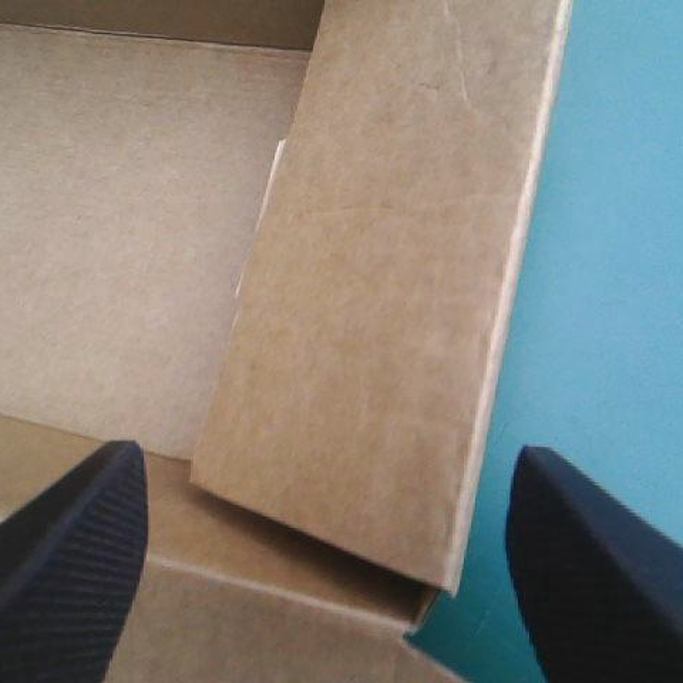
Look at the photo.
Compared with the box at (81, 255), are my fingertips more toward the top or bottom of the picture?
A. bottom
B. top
A.
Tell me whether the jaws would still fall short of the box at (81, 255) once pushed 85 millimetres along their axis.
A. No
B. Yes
B.
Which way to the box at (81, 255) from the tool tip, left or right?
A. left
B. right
A.
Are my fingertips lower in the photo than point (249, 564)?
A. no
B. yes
A.
